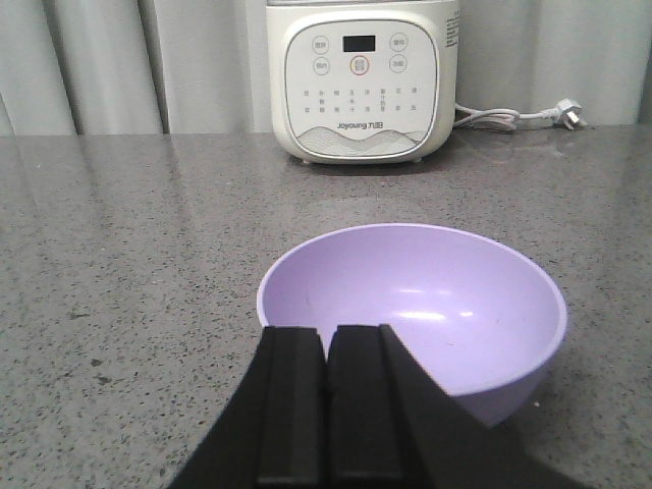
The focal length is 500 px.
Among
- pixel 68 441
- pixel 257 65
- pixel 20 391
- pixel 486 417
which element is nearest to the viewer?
pixel 486 417

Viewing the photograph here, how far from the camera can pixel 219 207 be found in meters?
0.480

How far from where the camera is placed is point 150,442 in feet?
0.765

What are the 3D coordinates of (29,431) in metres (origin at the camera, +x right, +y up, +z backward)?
(-0.142, -0.097, -0.243)

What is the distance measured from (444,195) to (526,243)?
11.1 cm

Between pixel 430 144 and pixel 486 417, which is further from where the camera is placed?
pixel 430 144

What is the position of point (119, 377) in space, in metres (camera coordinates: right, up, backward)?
(-0.111, -0.080, -0.274)

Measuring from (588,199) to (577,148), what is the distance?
0.512 ft

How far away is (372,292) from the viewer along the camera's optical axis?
0.289 metres

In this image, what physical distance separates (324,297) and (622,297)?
190 millimetres

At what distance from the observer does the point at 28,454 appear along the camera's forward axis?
230 millimetres

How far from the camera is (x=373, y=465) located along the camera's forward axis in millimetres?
71

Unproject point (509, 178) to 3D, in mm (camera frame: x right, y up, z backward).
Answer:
(185, 51, -512)

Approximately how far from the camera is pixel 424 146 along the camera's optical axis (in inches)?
20.35

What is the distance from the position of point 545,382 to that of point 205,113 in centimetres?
59.4

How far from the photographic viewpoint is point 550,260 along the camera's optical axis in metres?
0.363

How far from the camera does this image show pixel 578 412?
23.7cm

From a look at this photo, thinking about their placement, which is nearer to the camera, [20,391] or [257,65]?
[20,391]

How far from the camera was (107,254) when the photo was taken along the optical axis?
40.6cm

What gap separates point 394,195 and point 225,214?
0.161 m

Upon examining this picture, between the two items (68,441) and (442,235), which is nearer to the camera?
(68,441)

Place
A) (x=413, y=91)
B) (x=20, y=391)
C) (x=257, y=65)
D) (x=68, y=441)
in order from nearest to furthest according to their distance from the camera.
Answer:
(x=68, y=441) < (x=20, y=391) < (x=413, y=91) < (x=257, y=65)
